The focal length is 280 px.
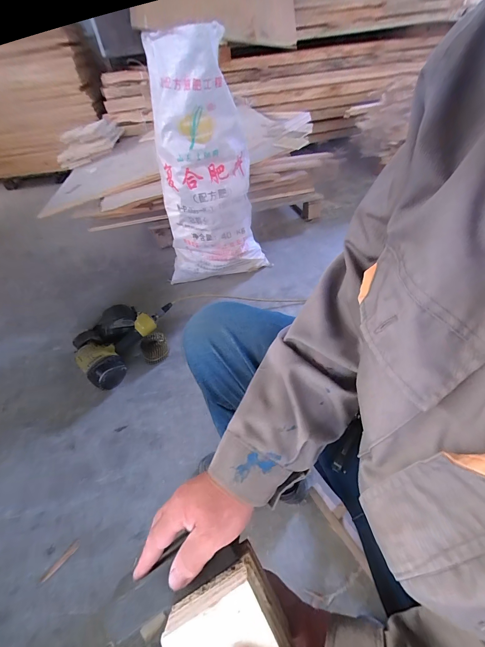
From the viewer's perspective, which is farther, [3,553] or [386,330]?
[3,553]

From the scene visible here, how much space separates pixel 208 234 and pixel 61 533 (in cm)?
101.8

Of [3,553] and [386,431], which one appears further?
[3,553]

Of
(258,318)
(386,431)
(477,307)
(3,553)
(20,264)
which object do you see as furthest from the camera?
(20,264)

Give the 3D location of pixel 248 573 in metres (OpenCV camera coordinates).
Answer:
(0.005, 0.239, 0.268)

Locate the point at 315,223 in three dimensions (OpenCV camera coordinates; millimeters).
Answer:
(435, -594, 1663)

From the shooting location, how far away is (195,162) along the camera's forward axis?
0.93 metres

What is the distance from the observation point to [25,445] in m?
0.84

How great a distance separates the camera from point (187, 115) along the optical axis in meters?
0.87

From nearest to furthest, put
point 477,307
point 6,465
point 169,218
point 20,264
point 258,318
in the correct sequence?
point 477,307 → point 258,318 → point 6,465 → point 169,218 → point 20,264

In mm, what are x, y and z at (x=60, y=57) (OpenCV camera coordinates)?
(-1262, -1844, 1941)

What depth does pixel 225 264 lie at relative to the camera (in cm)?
121.5

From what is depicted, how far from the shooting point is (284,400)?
32.2 cm

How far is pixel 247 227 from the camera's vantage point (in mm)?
1189

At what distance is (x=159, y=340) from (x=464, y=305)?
0.96 metres

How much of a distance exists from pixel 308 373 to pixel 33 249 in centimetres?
175.5

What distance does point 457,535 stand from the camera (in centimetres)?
18.5

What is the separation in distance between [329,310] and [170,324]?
2.772ft

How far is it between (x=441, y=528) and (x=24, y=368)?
1303mm

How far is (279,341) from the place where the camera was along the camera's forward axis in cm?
35.0

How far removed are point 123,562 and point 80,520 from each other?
0.538 ft

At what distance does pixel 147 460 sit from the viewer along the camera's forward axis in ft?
2.60

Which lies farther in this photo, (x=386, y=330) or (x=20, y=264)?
(x=20, y=264)
